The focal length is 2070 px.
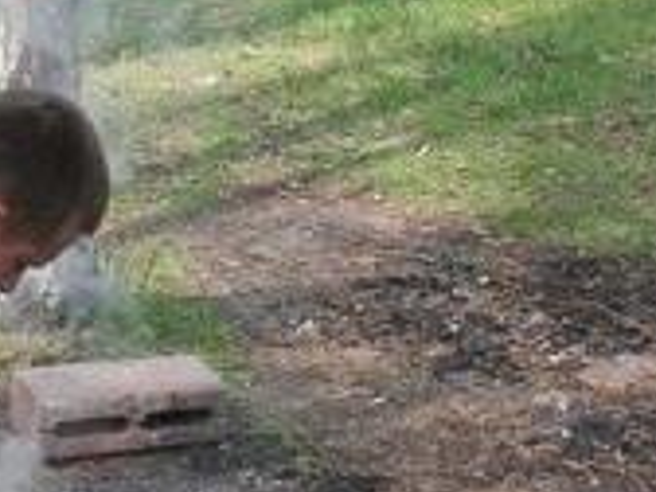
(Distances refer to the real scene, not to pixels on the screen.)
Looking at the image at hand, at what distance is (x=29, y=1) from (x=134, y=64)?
311 centimetres

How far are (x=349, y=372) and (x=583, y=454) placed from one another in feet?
2.59

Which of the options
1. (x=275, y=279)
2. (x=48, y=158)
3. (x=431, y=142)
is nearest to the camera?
(x=48, y=158)

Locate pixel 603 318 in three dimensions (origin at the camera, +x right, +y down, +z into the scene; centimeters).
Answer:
(85, 23, 643)

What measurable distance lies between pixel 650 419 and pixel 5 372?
1.79m

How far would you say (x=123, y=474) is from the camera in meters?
5.07

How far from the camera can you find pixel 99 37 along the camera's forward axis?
31.2 feet

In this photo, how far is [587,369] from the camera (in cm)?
603

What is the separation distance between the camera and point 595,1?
10.5 meters

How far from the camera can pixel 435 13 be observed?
10.2 metres

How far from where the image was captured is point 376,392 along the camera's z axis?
5759 millimetres

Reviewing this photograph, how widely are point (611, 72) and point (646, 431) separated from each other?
3.87m

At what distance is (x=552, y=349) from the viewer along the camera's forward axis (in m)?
6.17

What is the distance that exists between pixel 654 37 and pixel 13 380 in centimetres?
529

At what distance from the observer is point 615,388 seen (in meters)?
5.90

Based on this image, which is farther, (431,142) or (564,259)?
(431,142)

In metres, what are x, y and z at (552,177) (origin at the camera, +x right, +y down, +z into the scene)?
(0.84, -0.25, 7.77)

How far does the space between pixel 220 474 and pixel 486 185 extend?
2.81 meters

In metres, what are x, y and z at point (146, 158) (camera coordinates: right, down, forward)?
(-0.69, -0.33, 7.87)

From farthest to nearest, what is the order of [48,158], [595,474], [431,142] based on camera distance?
[431,142], [595,474], [48,158]

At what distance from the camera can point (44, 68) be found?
239 inches
